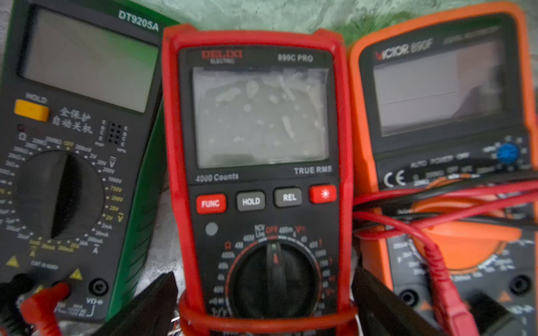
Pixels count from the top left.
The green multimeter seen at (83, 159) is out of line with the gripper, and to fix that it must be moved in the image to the right.
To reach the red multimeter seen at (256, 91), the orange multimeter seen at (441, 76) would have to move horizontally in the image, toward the left.
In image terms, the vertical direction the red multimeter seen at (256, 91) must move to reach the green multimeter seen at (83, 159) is down.
